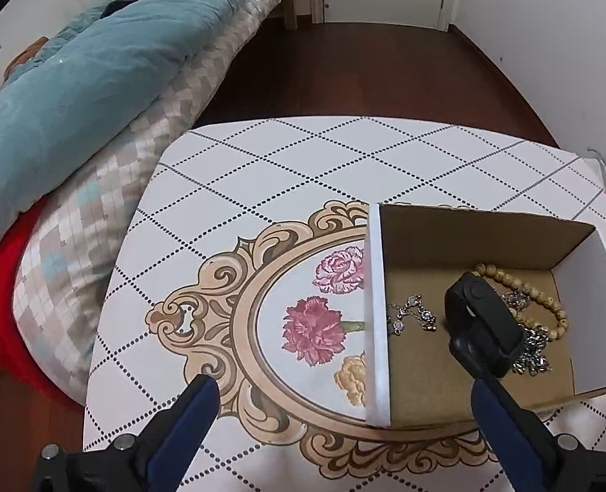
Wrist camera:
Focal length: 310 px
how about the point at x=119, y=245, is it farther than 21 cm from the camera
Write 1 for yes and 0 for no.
1

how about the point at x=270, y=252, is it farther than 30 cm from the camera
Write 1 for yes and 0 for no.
0

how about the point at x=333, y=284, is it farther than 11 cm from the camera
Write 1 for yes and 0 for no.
1

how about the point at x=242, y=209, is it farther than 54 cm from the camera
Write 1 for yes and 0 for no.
0

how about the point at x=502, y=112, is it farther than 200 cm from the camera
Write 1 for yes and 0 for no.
0

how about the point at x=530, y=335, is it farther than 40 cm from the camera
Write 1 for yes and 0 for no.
0

